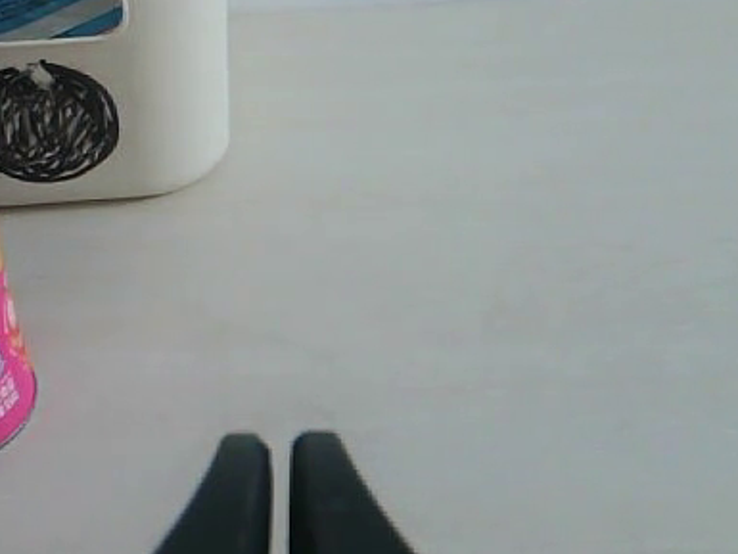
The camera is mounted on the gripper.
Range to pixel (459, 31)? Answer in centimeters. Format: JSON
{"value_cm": 62.1}
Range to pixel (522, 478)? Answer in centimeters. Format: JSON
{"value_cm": 33.3}
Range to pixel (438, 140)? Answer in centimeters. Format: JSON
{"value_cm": 51.2}
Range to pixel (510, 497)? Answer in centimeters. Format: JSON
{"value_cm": 32.6}
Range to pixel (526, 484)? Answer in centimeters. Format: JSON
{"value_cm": 33.0}
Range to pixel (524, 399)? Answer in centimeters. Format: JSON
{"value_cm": 36.2}
